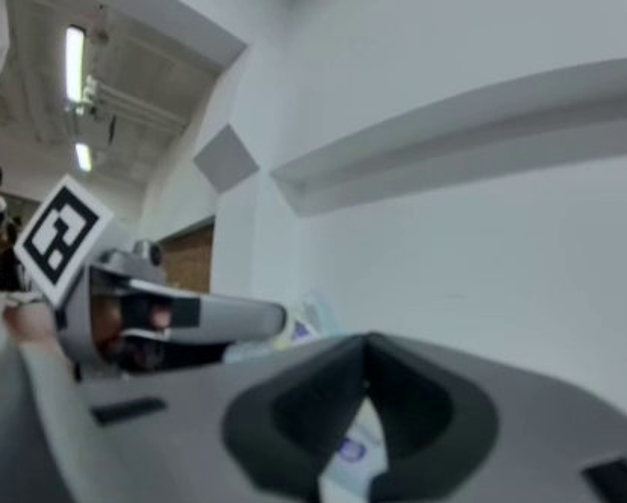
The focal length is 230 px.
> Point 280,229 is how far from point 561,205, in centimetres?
85.2 centimetres
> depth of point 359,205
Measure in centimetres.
71.0 centimetres
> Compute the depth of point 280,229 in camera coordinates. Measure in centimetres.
85.8 centimetres
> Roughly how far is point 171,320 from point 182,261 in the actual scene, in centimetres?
231.8 centimetres
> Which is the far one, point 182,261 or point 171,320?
Point 182,261
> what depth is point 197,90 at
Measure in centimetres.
227.0 centimetres
